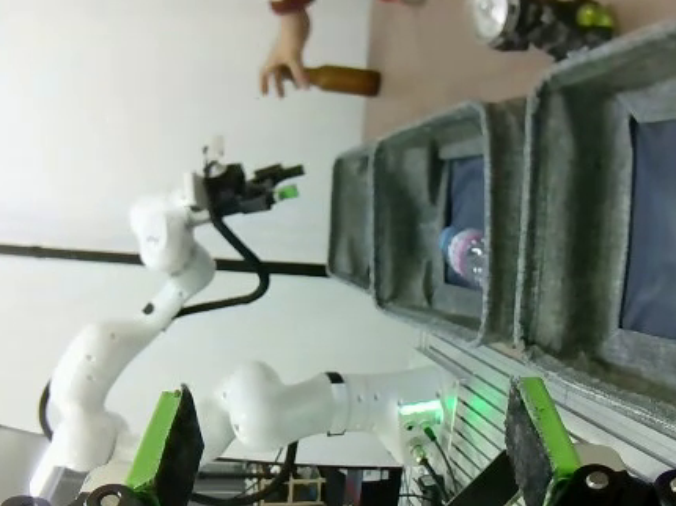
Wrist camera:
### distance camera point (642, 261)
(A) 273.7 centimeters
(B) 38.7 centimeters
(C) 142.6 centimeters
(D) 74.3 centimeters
(B)

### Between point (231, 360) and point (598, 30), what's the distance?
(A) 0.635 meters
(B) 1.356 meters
(B)

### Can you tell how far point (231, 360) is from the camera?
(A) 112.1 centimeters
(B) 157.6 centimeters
(B)

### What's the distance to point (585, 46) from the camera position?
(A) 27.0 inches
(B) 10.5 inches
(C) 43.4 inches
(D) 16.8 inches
(D)

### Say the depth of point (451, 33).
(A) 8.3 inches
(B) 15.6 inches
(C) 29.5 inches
(C)

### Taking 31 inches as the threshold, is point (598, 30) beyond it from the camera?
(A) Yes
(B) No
(B)

